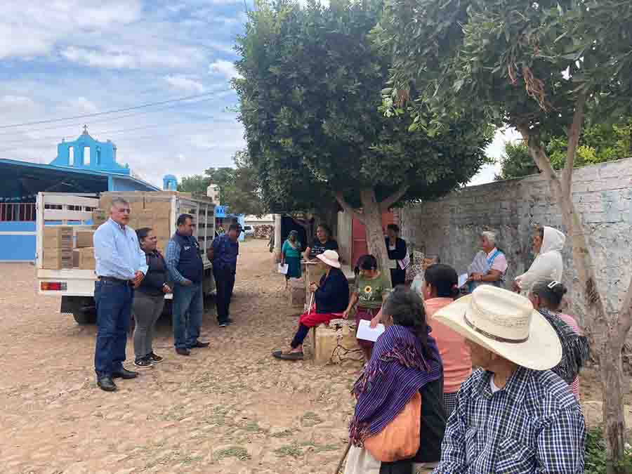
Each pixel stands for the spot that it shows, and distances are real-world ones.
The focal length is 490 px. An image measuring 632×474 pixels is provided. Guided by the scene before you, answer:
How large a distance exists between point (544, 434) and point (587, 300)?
5.70 ft

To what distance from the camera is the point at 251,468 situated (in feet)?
11.4

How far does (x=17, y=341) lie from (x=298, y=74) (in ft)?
18.3

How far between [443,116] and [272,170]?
3420mm

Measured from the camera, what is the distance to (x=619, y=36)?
108 inches

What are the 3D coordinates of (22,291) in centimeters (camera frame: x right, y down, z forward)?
(-733, 137, 1224)

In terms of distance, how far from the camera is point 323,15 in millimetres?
6430

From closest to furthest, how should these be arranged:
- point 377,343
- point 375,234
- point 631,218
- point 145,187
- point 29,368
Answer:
1. point 377,343
2. point 631,218
3. point 29,368
4. point 375,234
5. point 145,187

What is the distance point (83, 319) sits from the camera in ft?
25.8

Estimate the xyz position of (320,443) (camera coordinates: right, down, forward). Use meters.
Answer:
(0.04, 1.64, 3.90)

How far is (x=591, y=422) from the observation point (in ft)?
12.7

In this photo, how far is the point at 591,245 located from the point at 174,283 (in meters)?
4.80

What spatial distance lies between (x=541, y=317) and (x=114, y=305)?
171 inches

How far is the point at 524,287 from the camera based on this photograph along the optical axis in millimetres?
4309

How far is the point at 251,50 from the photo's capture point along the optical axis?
643 cm

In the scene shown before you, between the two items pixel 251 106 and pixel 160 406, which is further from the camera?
pixel 251 106

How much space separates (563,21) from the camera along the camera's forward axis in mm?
2799

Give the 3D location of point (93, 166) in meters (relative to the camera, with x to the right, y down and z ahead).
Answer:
(-11.21, -3.54, 24.77)

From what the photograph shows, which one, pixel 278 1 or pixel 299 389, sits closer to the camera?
pixel 299 389

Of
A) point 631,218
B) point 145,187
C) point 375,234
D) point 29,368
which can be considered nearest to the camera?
point 631,218

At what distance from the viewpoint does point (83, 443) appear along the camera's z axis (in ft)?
12.7

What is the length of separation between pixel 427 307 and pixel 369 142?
12.8ft

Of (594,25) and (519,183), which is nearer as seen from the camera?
(594,25)
